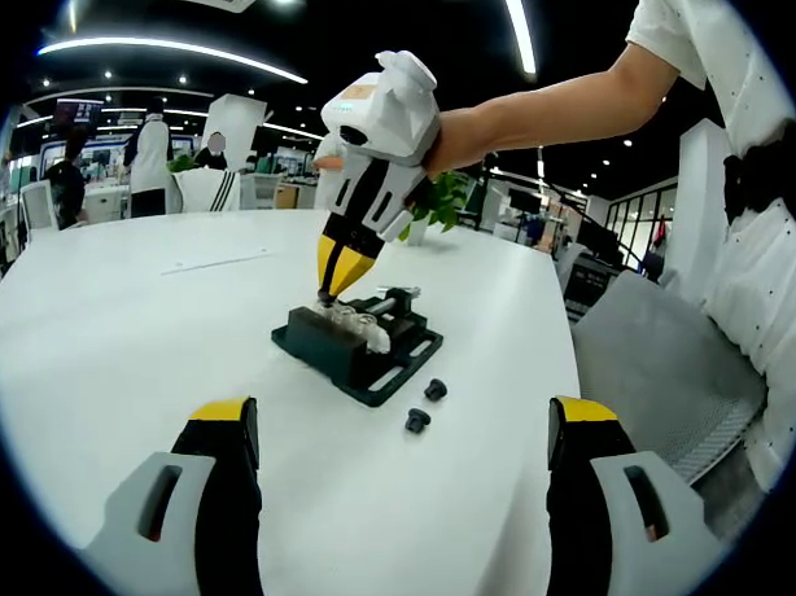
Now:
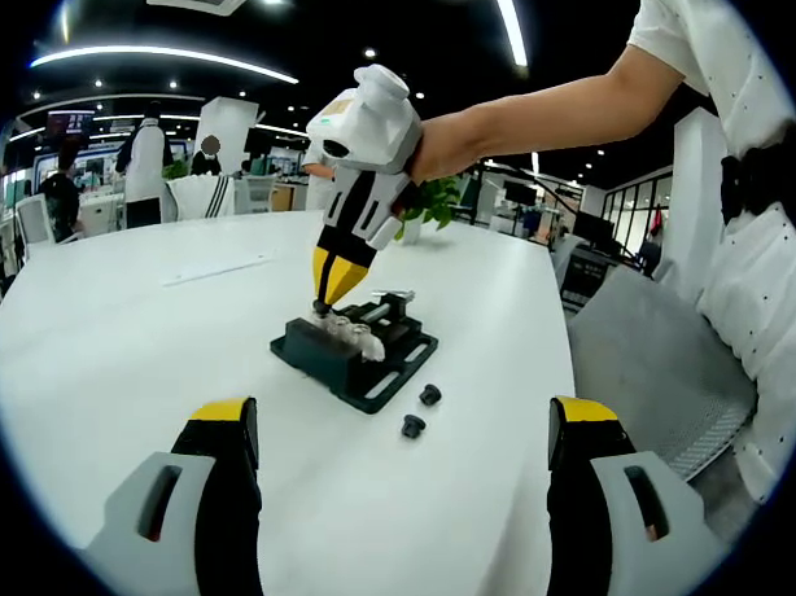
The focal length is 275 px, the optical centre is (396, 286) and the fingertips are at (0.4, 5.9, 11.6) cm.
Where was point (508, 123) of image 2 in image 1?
[517, 118]
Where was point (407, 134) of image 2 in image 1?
[429, 127]
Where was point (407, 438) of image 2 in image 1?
[411, 432]
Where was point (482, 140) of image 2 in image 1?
[498, 136]
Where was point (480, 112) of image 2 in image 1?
[491, 107]
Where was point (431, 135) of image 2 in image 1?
[447, 129]
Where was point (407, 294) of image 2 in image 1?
[413, 290]
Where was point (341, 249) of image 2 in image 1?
[349, 239]
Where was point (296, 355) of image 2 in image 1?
[298, 345]
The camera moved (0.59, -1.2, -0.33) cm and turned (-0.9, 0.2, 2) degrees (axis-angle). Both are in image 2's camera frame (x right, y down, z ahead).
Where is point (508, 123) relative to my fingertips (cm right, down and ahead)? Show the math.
Match in image 1: (517, 118)
Lens distortion: too large to triangulate
Depth ≈ 20.0 cm
Right of the camera ≈ 10.1 cm
Down from the camera ≈ -14.6 cm
From the fingertips = (right, down, depth) - fingertips = (10.1, -14.6, 20.0) - (0.4, 5.9, 11.6) = (9.7, -20.5, 8.4) cm
Between the fingers? no
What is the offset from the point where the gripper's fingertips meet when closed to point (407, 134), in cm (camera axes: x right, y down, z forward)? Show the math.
Match in image 1: (429, 127)
Lens distortion: too large to triangulate
Depth ≈ 19.3 cm
Right of the camera ≈ 0.9 cm
Down from the camera ≈ -12.0 cm
From the fingertips = (right, down, depth) - fingertips = (0.9, -12.0, 19.3) - (0.4, 5.9, 11.6) = (0.5, -17.9, 7.7) cm
Between the fingers? no
